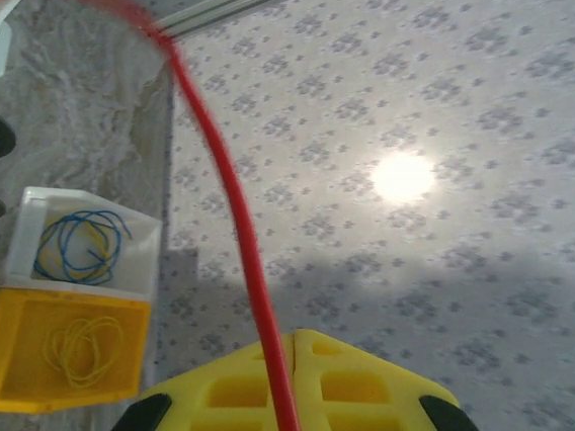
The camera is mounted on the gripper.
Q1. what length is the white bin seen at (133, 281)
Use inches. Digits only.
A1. 7.4

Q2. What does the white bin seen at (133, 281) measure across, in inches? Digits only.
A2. 4.8

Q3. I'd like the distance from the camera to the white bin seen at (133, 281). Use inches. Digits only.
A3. 22.3

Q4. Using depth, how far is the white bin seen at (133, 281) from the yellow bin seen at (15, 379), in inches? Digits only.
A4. 6.8

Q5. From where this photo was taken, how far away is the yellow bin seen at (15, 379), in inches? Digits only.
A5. 18.1

